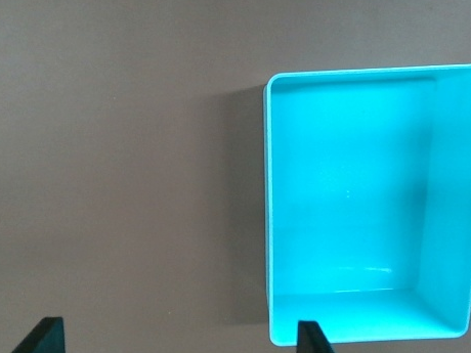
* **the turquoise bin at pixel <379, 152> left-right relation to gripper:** Right.
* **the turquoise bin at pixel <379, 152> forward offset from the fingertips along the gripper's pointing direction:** 0.366 metres.
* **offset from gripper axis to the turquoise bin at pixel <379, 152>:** 0.238 metres to the right, then 0.060 metres up.
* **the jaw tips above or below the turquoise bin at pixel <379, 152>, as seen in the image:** Below.
